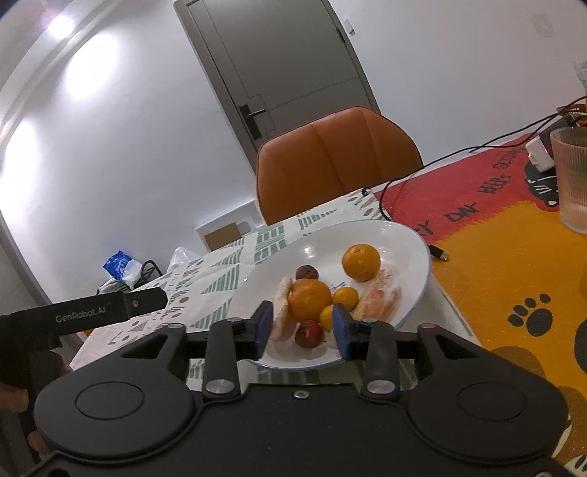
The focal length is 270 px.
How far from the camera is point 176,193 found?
1.675m

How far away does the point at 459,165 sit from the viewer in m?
0.444

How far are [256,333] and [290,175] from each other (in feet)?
2.226

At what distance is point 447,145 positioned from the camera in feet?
3.247

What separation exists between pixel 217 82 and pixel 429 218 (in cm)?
158.1

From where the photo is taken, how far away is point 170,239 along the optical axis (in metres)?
1.795

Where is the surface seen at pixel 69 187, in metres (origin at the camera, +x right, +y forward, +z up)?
(-1.843, 1.552, 0.437)

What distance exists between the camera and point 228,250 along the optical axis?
540mm

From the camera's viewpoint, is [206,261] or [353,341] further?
[206,261]

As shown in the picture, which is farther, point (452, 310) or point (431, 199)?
point (431, 199)

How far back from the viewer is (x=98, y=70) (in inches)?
48.77

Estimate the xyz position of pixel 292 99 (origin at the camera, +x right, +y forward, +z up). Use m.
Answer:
(-0.054, 1.488, 0.860)

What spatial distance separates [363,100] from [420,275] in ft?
5.293

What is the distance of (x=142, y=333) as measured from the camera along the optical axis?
373 millimetres

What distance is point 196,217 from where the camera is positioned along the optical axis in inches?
68.82

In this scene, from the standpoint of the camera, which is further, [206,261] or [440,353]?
[206,261]

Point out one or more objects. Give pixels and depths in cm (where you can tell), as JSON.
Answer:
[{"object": "shallow white ceramic plate", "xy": [411, 242], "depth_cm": 24.5}, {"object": "ribbed clear tumbler", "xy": [572, 179]}]

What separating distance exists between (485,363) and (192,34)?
6.364 feet
